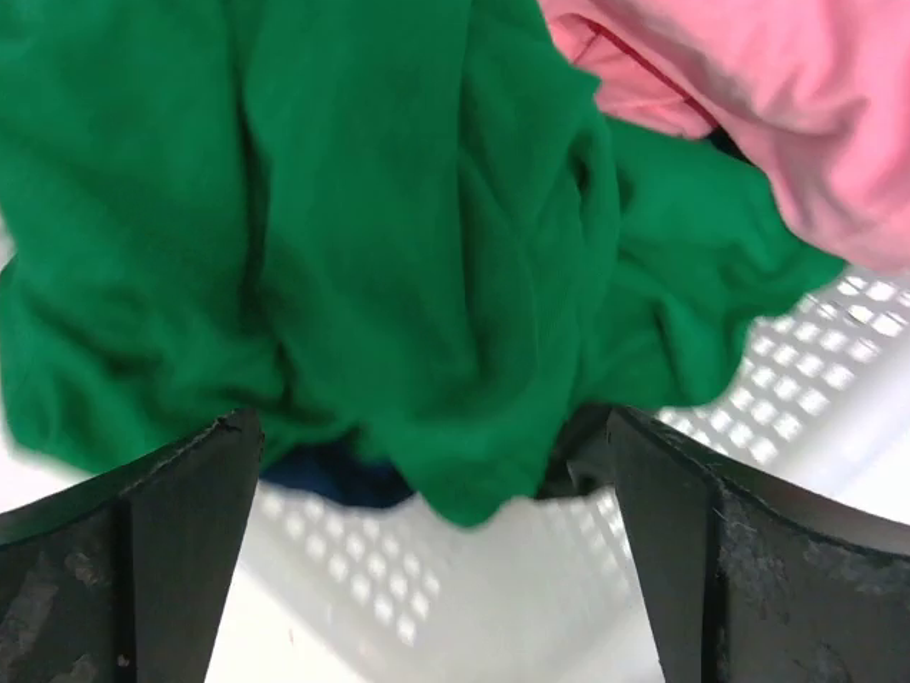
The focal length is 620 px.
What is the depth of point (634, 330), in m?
0.21
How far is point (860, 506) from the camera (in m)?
0.28
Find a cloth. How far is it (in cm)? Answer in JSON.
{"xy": [348, 231], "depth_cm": 14.8}
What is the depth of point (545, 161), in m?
0.15
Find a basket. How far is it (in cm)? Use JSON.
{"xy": [550, 574], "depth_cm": 30.4}
